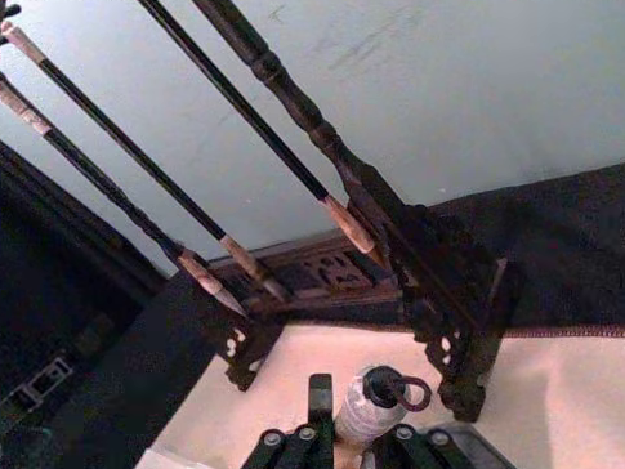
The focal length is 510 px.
Q1. Find the depth of pixel (x=288, y=44). (in centimetres)
A1. 42.3

Q2. Farther one, pixel (x=478, y=416) or pixel (x=324, y=397)?
A2. pixel (x=478, y=416)

Q3. From pixel (x=324, y=397), how far is pixel (x=333, y=1) (centimetres)?
A3. 30.7

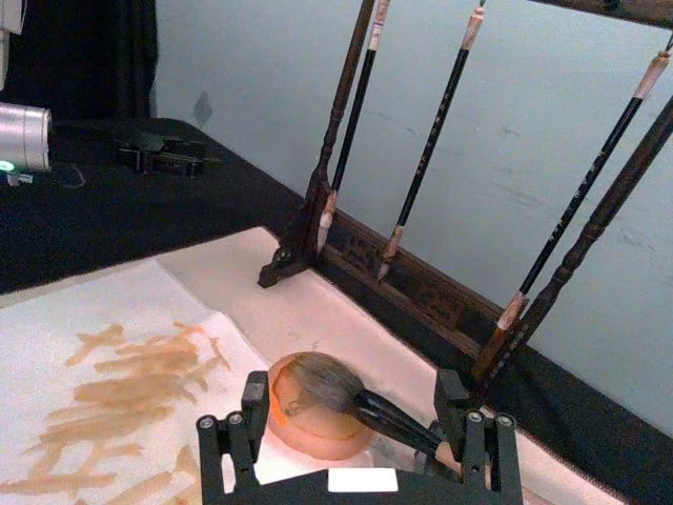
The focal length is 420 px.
Q4. Find the depth of pixel (x=39, y=349). (in centimetres)
A4. 34.3

Q5. Farther one, pixel (x=66, y=469) or pixel (x=606, y=124)?
A5. pixel (x=606, y=124)

Q6. From pixel (x=175, y=55), how far is pixel (x=243, y=310) (centimetres)?
A6. 69.2

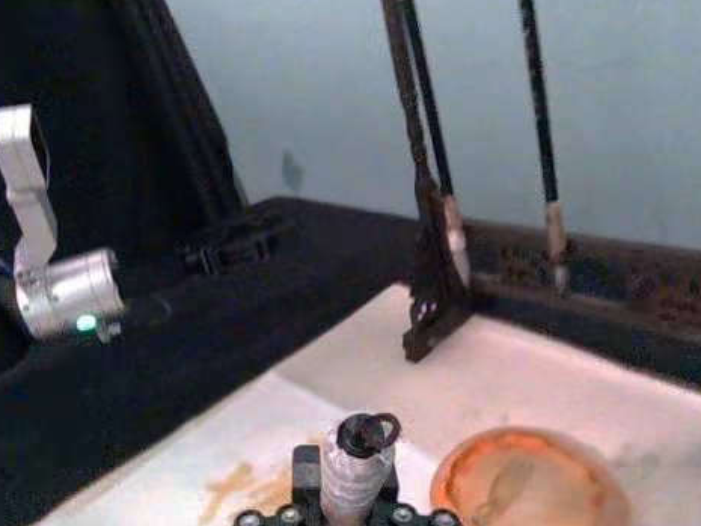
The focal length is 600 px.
Q7. Find the depth of pixel (x=255, y=190). (in centimetres)
A7. 109.3

Q8. Farther one, pixel (x=321, y=281) or pixel (x=547, y=32)?
A8. pixel (x=321, y=281)

Q9. From pixel (x=29, y=474), how far is pixel (x=255, y=190) (centimetres)?
A9. 68.2

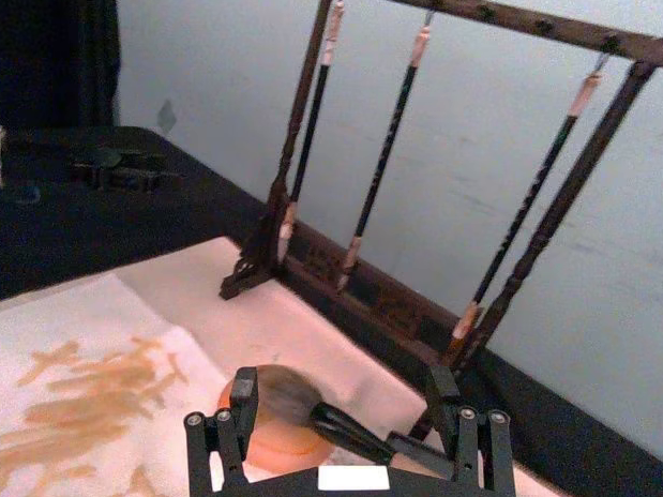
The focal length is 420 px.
Q10. Find the depth of pixel (x=201, y=428). (in centimetres)
A10. 13.5

Q11. Farther one, pixel (x=250, y=178) or pixel (x=103, y=217)?
A11. pixel (x=250, y=178)

Q12. From pixel (x=201, y=428), how far is pixel (x=53, y=234) (centimetres)?
A12. 49.0

